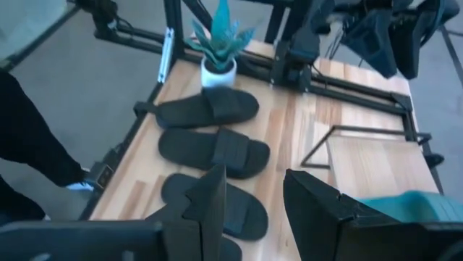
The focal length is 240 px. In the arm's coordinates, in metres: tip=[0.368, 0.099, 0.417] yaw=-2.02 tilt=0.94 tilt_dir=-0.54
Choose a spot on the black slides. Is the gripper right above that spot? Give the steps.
Black slides: at (218, 148)
Going straight down, the gripper lands at: (212, 256)
Offset right in the picture ≈ -0.001 m
Offset up in the picture ≈ 0.208 m
Picture right, in the arm's axes = (cos(yaw), sin(yaw)) = (cos(-2.02), sin(-2.02)) = (-0.434, -0.901)
Picture up, in the arm's axes = (-sin(yaw), cos(yaw)) = (0.901, -0.434)
Move = offset right × picture right + offset up × picture up = -0.001 × (-0.434, -0.901) + 0.208 × (0.901, -0.434) = (0.188, -0.089) m
New position = tip + move = (0.368, 0.099) + (0.188, -0.089) = (0.556, 0.010) m
Length of the move = √(0.188² + (-0.089)²) = 0.208 m
Lined up (within 0.02 m)? 0.208 ≥ 0.02, so no
